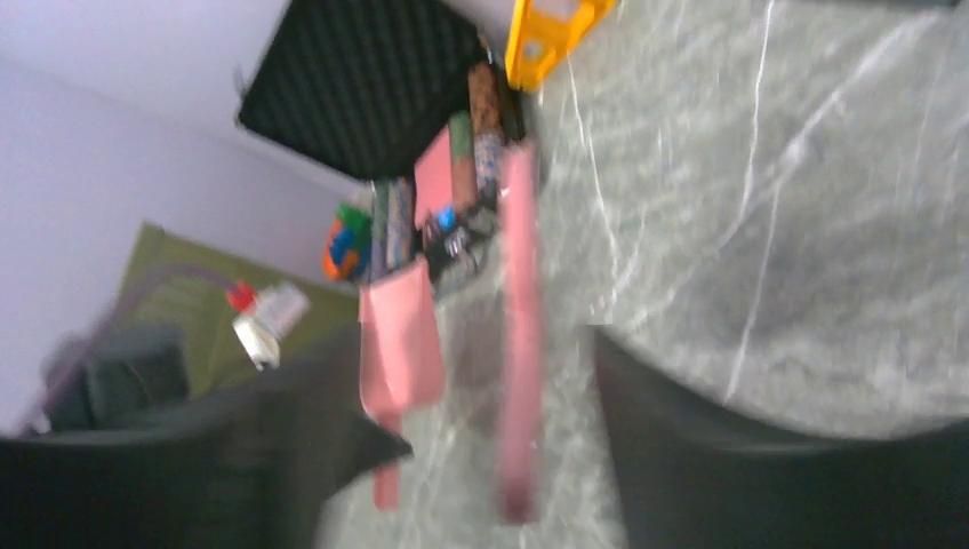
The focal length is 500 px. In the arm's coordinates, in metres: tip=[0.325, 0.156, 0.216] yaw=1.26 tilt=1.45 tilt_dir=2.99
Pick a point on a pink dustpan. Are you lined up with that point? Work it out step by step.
Pink dustpan: at (401, 363)
Where the gripper would land, going straight down: (790, 425)
Gap right in the picture ≈ -0.240 m
Gap up in the picture ≈ 0.074 m
Picture right, in the arm's axes = (cos(yaw), sin(yaw)) = (cos(1.26), sin(1.26)) = (0.306, 0.952)
Picture up, in the arm's axes = (-sin(yaw), cos(yaw)) = (-0.952, 0.306)
Move = gap right × picture right + gap up × picture up = -0.240 × (0.306, 0.952) + 0.074 × (-0.952, 0.306) = (-0.144, -0.206) m
Target = tip + move = (0.325, 0.156) + (-0.144, -0.206) = (0.181, -0.050) m
Length of the move = √((-0.144)² + (-0.206)²) = 0.251 m
Lined up (within 0.02 m)? 0.251 ≥ 0.02, so no
